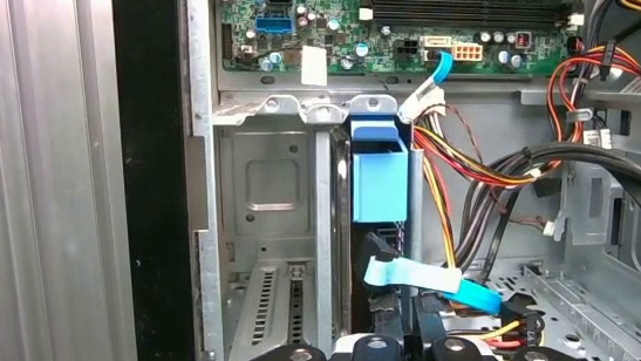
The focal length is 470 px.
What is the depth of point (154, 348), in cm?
15.6
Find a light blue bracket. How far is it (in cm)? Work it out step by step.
Position in the image: (380, 151)
Edge pixels: (379, 119), (381, 222)
Span in pixels = sqrt((381 - 379)^2 + (222 - 119)^2) = 103 px
True span: about 4.0 cm
Distance from the camera = focal length * true span / span in pixels = 470 * 4.0 / 103 = 18.3 cm
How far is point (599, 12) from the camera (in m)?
0.322
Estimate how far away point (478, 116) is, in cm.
34.4
